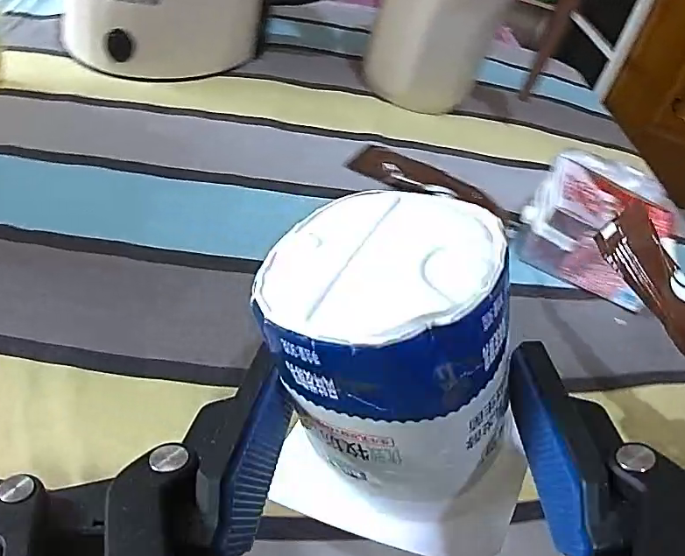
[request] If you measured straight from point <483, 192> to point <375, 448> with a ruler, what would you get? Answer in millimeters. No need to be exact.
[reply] 213 mm
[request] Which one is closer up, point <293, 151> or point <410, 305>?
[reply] point <410, 305>
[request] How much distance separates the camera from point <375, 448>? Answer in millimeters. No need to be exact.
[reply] 103 mm
